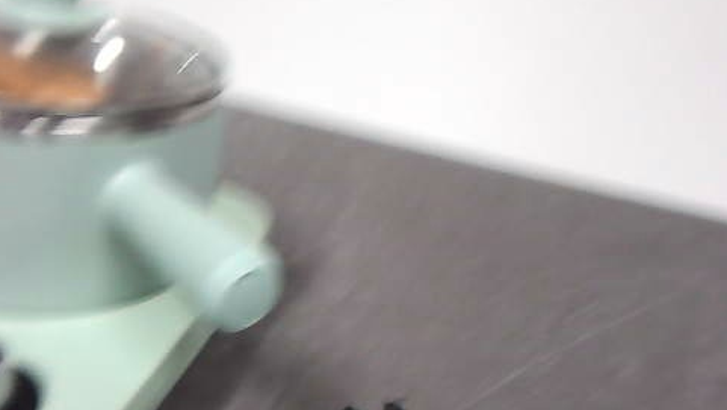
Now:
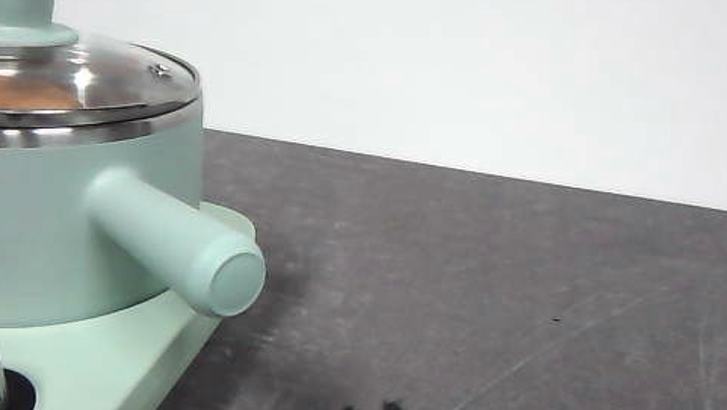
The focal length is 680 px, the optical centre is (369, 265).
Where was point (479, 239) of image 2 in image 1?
[484, 236]
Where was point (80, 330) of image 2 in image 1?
[87, 324]
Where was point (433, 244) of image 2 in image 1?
[437, 238]
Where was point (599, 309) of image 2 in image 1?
[598, 318]
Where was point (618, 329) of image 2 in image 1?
[616, 340]
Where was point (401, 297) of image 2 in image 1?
[403, 294]
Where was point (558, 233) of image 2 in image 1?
[562, 234]
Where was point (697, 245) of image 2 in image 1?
[699, 255]
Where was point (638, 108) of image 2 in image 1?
[653, 110]
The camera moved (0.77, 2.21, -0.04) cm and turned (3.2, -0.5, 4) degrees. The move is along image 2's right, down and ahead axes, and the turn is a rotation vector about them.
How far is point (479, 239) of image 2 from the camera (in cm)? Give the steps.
In image 1: (484, 236)
Lens distortion: small
Without the rotation = (484, 236) rotated by (-3.2, 0.5, -4) degrees = (489, 266)
Parallax in y = 266 − 239 = 27 px
Pixels from centre = 266 − 265 = 1 px
Depth = (focal length × move down − pixels from centre × move ahead) / parallax = (680 × 2.21 − 1 × (-0.04)) / 27 = (1502.8 − (-0.04)) / 27 = 1502.84 / 27 = 55.7 cm
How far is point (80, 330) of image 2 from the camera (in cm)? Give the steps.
In image 1: (87, 324)
Lens distortion: small
Without the rotation = (87, 324) rotated by (-3.2, 0.5, -4) degrees = (98, 382)
Parallax in y = 382 − 330 = 52 px
Pixels from centre = 382 − 265 = 117 px
Depth = (focal length × move down − pixels from centre × move ahead) / parallax = (680 × 2.21 − 117 × (-0.04)) / 52 = (1502.8 − (-4.68)) / 52 = 1507.48 / 52 = 29.0 cm
